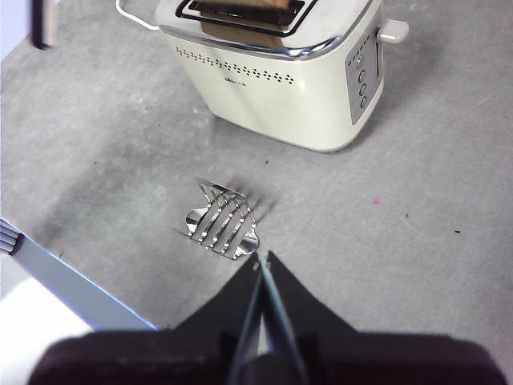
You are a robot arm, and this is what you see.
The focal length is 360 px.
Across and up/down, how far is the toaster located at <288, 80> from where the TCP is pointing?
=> Roughly 2.6 cm to the right and 4.4 cm up.
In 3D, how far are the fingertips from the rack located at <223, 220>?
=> Approximately 35.8 cm.
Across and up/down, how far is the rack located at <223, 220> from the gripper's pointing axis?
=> The alignment correction needed for the rack located at <223, 220> in the gripper frame is 5.3 cm to the left and 13.7 cm down.
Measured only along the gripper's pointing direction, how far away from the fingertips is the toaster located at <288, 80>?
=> Estimated 27.6 cm.
